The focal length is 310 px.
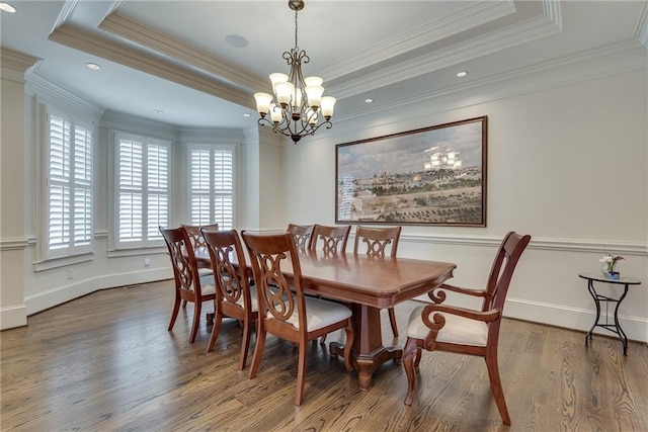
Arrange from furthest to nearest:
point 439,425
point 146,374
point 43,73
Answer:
point 43,73 → point 146,374 → point 439,425

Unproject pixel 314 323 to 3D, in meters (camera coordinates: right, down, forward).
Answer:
(-0.06, 0.68, 1.96)

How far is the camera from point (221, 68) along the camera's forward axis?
3.68m

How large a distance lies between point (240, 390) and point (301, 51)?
324cm

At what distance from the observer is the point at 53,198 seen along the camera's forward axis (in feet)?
12.2

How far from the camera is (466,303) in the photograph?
3.72 meters

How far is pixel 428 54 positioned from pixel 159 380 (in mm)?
3760

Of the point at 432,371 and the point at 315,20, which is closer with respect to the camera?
the point at 432,371

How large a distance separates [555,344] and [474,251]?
1198mm

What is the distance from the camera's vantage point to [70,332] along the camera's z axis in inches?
116

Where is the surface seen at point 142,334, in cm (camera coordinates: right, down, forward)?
(-170, 111, 289)

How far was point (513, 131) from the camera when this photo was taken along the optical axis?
11.1 ft

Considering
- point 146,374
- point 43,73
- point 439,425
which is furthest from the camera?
point 43,73

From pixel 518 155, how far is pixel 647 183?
103 centimetres

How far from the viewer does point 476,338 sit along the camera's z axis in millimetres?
1739

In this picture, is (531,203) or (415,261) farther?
(531,203)

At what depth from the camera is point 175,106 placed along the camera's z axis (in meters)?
4.41

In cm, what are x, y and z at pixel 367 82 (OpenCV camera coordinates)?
(53, -164, 381)

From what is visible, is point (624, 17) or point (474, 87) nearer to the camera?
point (624, 17)

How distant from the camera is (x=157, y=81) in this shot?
3.55 metres

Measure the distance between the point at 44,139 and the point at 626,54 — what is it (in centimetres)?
605

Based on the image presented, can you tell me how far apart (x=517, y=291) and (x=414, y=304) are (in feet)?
3.96

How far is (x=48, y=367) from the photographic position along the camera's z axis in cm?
226
